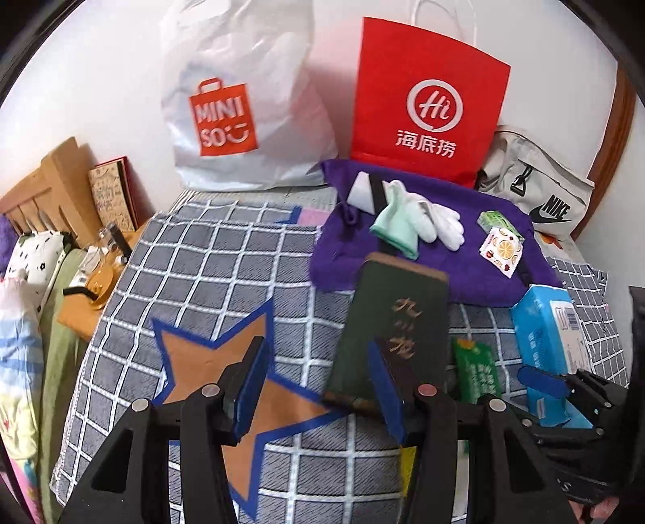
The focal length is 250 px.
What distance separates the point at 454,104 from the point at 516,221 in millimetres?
220

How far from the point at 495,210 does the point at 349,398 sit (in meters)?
0.39

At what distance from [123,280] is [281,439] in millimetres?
250

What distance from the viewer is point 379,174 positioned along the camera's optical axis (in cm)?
35.0

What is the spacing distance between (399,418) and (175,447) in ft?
0.62

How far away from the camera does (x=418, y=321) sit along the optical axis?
0.17 metres

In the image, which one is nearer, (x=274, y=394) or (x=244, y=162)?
(x=274, y=394)

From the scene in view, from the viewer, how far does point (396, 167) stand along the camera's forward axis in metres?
0.35

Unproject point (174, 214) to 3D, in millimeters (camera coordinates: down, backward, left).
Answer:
(-93, -298, 203)

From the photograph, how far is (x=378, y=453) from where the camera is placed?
0.16m

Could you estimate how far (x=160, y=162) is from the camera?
0.47m

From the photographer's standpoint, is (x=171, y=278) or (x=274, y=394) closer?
(x=274, y=394)

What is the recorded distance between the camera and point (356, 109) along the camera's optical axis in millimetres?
291

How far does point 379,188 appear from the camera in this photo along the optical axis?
28.9cm

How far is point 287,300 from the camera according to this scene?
24.1 cm

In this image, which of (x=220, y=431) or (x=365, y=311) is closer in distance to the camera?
(x=220, y=431)

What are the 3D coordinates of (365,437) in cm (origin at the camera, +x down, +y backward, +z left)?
(12.6, -16.8, -3.7)
